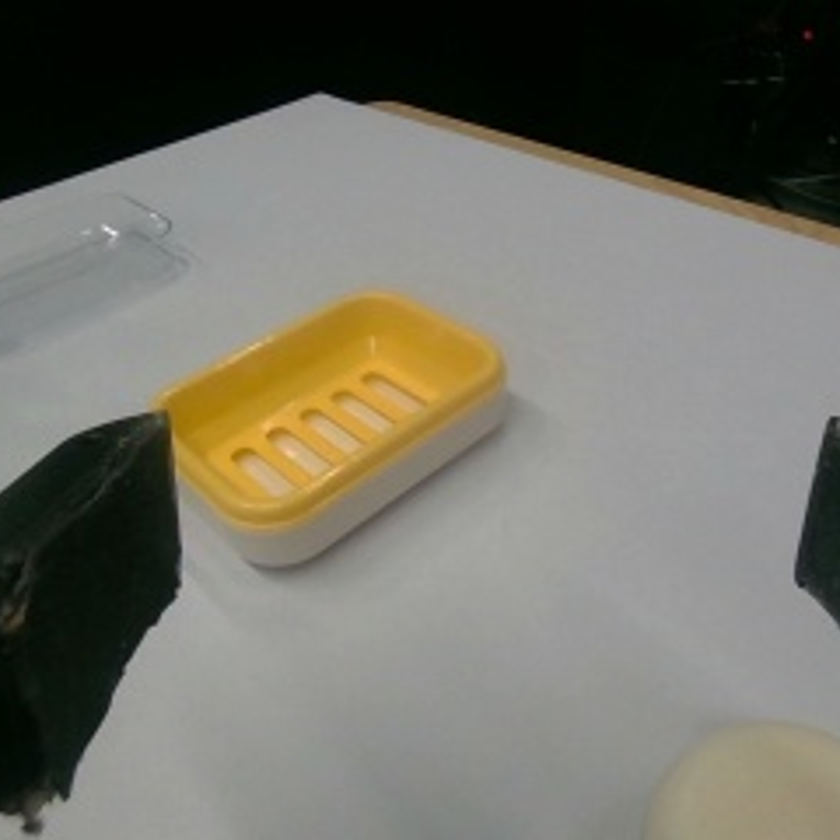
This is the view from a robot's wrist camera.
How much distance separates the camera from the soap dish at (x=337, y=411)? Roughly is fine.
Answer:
0.33 m
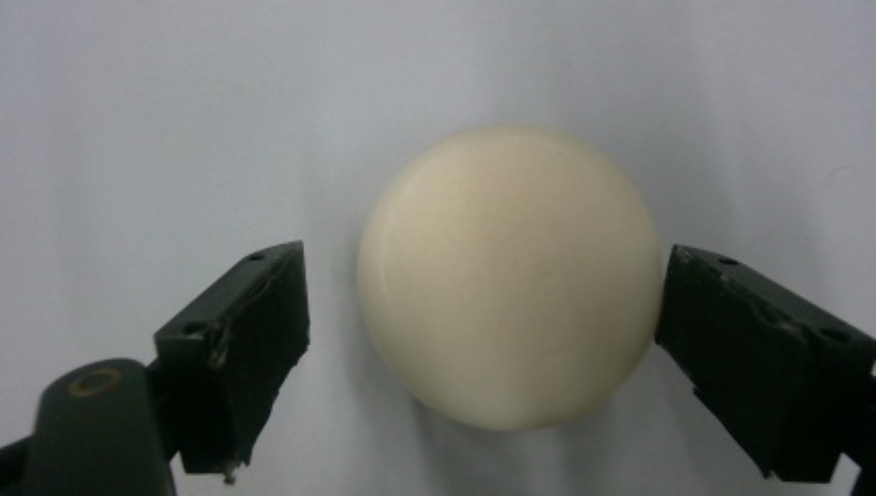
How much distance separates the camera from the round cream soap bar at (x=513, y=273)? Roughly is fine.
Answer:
0.09 m
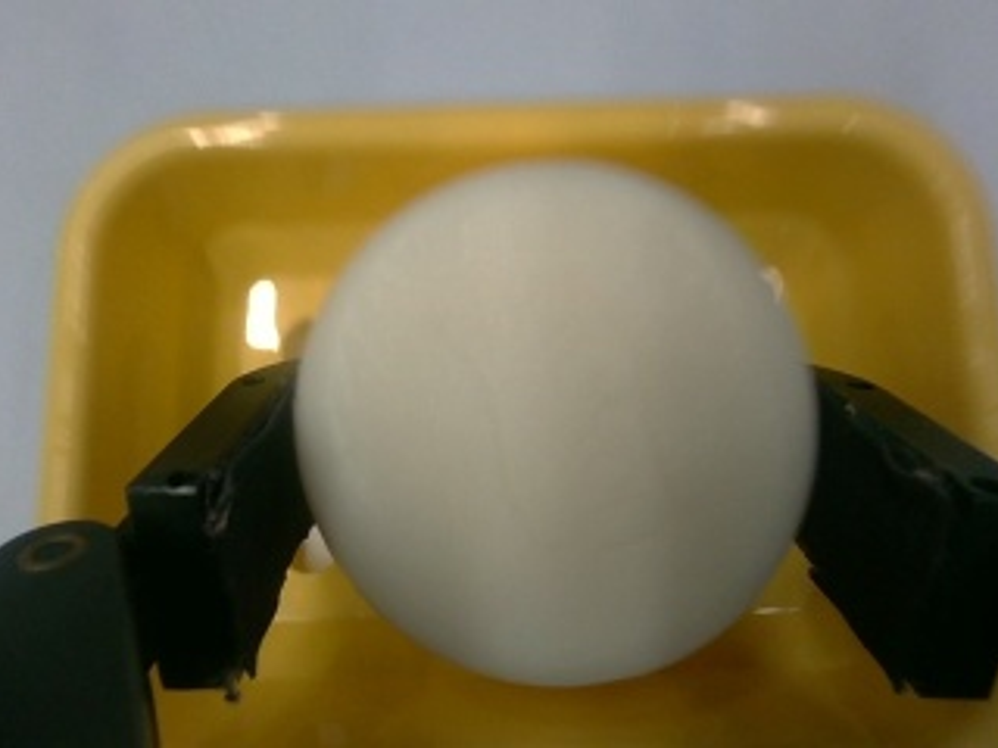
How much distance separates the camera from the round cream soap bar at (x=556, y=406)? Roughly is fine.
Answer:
0.08 m
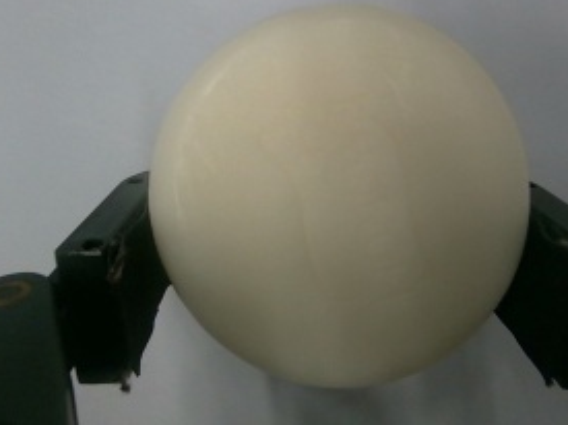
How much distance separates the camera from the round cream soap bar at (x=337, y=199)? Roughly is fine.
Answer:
0.06 m
